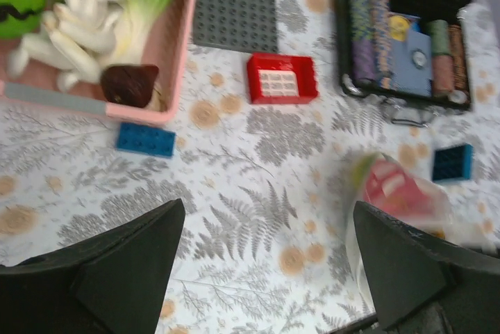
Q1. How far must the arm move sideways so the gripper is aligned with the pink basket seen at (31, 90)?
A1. Left by 8.4 inches

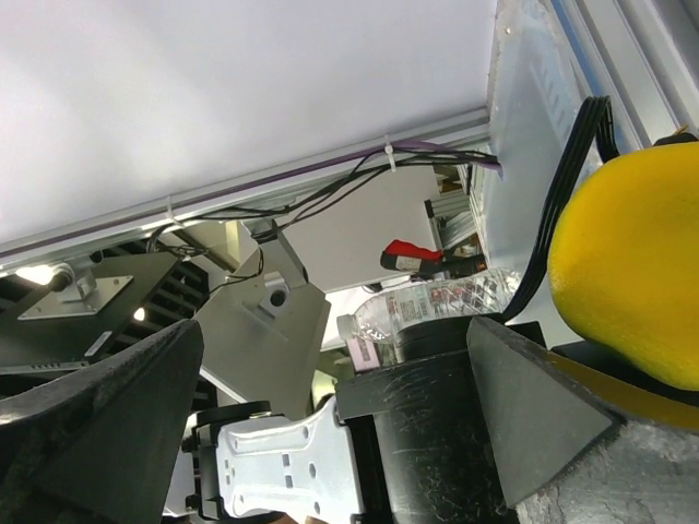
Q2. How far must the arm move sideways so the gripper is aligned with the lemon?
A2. Right by 3.7 inches

